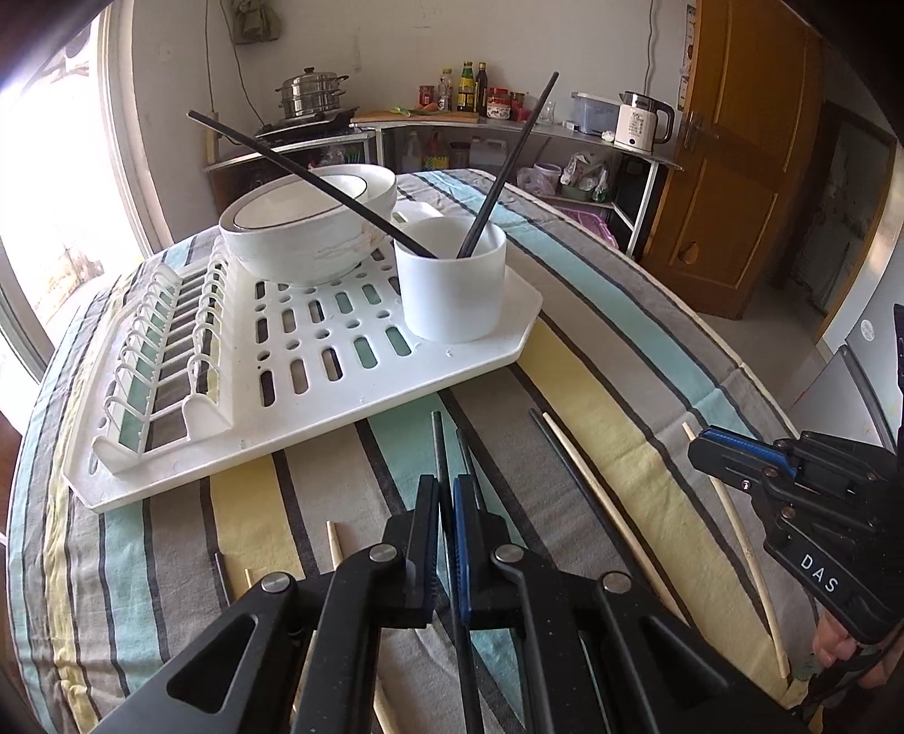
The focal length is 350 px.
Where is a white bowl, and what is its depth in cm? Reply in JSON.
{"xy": [309, 250], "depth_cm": 21.5}
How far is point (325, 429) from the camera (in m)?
0.177
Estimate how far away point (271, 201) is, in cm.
25.6
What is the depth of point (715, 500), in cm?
16.3
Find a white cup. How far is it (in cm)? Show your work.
Location: (450, 299)
Edges: (399, 280), (503, 280)
Span in pixels = 503 - 399 = 104 px
Physical span ≈ 6.2 cm
Depth = focal length × physical span / span in pixels = 350 × 6.2 / 104 = 20.9 cm
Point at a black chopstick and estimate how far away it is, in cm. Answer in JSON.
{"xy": [481, 220], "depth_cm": 20.3}
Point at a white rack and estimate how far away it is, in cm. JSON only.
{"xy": [259, 368], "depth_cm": 21.2}
